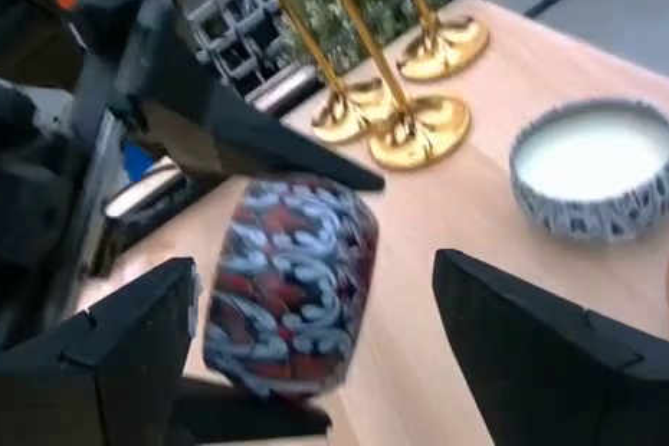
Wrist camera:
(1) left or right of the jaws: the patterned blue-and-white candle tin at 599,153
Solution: Looks like right.
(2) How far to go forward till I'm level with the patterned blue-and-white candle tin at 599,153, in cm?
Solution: That'd be 8.8 centimetres.
